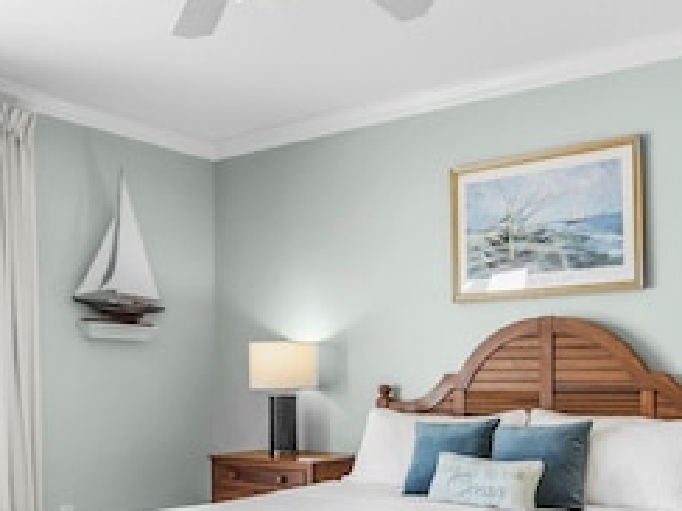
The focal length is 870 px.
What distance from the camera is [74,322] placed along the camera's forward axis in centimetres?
477

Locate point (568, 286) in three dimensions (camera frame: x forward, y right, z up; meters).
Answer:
(4.02, 1.07, -0.15)

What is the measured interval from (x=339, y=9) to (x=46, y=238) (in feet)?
6.88

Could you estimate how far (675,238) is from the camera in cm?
375

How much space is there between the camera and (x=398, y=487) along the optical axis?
12.3ft

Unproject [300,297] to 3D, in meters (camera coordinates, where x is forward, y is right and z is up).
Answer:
(5.12, -0.23, -0.26)

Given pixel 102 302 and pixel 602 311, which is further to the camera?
pixel 102 302

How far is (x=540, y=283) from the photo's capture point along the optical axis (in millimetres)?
4118

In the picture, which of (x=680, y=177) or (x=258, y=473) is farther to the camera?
(x=258, y=473)

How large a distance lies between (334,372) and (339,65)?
1696mm

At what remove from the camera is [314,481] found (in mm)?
4386

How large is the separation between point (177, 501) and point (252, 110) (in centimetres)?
235

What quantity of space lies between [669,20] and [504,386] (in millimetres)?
1750

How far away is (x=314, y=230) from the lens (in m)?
5.09

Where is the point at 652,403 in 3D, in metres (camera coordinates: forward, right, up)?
(3.65, 1.36, -0.65)

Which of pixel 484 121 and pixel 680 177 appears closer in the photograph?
pixel 680 177

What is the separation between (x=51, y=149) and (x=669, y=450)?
3.46 meters

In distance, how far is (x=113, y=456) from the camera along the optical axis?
4857 millimetres

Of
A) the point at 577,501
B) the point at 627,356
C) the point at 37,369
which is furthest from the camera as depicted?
the point at 37,369

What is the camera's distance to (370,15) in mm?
3665

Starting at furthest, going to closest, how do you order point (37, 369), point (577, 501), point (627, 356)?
point (37, 369), point (627, 356), point (577, 501)

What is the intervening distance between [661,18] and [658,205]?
2.53 ft

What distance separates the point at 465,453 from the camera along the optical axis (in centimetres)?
350
